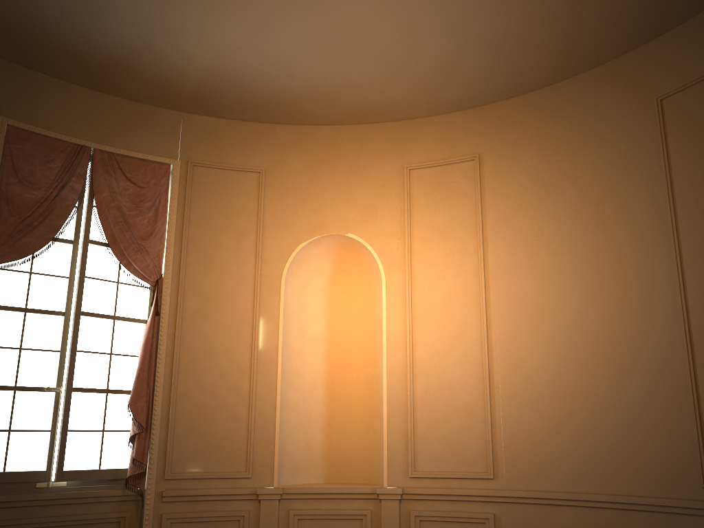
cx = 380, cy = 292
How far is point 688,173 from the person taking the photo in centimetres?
432

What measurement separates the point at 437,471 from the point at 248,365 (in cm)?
186

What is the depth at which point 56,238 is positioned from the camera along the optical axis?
5.11 metres

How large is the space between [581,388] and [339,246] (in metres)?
2.57

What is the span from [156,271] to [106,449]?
1533mm

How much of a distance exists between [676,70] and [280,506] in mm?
4617

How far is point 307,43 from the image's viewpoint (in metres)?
4.72

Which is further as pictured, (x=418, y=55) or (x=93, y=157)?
(x=93, y=157)

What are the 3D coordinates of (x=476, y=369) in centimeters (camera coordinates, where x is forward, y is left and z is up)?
(512, -81, -65)

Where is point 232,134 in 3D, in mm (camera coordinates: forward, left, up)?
(5807, 1404, 1502)

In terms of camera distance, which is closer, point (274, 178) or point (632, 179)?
point (632, 179)

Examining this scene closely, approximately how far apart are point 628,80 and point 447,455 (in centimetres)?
334

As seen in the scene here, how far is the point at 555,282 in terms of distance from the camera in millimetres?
4933

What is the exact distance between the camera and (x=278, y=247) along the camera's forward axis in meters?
5.64

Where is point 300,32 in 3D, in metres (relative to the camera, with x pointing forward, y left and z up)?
(4.60, 0.60, 1.96)

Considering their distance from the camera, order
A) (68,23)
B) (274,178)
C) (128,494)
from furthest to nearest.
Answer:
1. (274,178)
2. (128,494)
3. (68,23)

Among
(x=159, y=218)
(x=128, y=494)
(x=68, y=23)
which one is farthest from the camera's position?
(x=159, y=218)

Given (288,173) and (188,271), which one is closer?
(188,271)

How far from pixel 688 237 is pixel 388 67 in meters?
2.67

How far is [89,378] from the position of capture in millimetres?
4979

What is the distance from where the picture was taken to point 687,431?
4078mm

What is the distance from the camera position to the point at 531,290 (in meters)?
5.04

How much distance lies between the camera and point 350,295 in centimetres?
599
